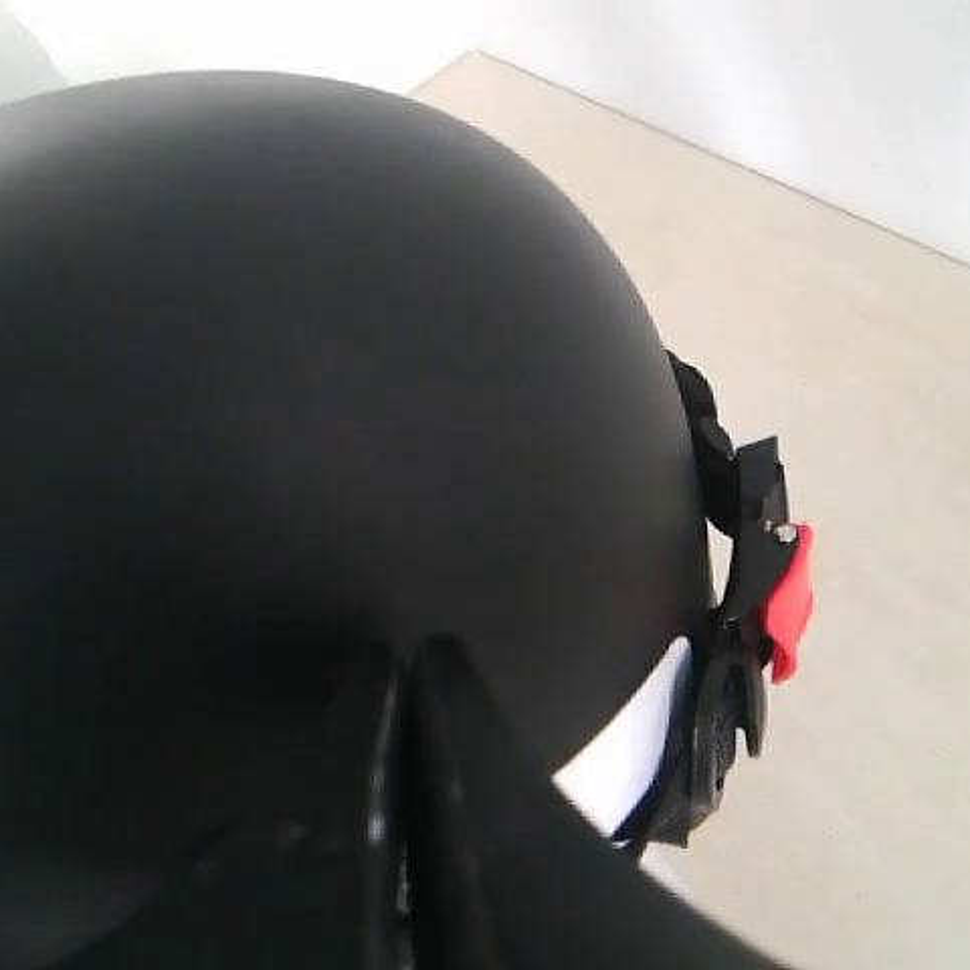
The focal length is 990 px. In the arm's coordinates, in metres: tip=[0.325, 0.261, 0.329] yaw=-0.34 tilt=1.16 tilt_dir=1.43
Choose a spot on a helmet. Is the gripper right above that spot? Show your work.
Helmet: at (176, 405)
Spot straight below the gripper: below the picture
Error right in the picture ~ -0.017 m
Error up in the picture ~ 0.026 m
Picture right, in the arm's axes = (cos(yaw), sin(yaw)) = (cos(-0.34), sin(-0.34)) = (0.943, -0.333)
Picture up, in the arm's axes = (-sin(yaw), cos(yaw)) = (0.333, 0.943)
Move = error right * picture right + error up * picture up = -0.017 * (0.943, -0.333) + 0.026 * (0.333, 0.943) = (-0.007, 0.030) m
Goal = tip + move = (0.325, 0.261) + (-0.007, 0.030) = (0.318, 0.291) m
Distance to move = sqrt((-0.007)**2 + 0.030**2) = 0.031 m
Lined up (within 0.02 m)? 0.031 >= 0.02, so no
